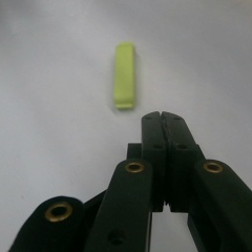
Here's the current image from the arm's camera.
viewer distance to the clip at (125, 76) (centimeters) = 16
